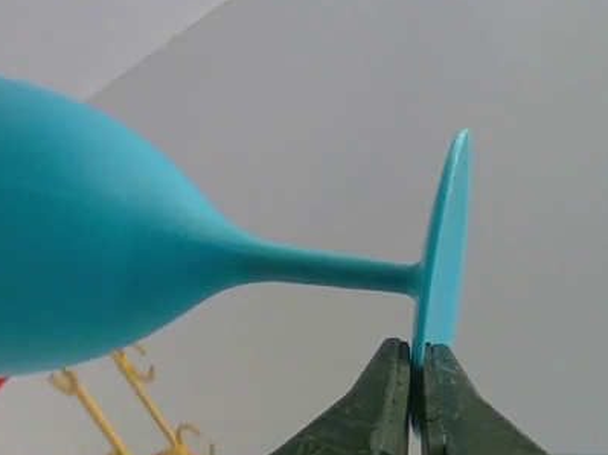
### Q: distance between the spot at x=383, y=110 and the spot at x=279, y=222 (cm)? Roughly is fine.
Approximately 17cm.

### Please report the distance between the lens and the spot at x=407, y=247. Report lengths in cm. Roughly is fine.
Approximately 72cm.

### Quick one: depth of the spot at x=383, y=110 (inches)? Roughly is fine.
Approximately 30in.

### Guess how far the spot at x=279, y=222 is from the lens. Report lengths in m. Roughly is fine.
Approximately 0.77m.

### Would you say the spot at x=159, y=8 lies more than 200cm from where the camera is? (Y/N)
N.

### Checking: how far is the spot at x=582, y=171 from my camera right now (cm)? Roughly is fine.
Approximately 67cm.

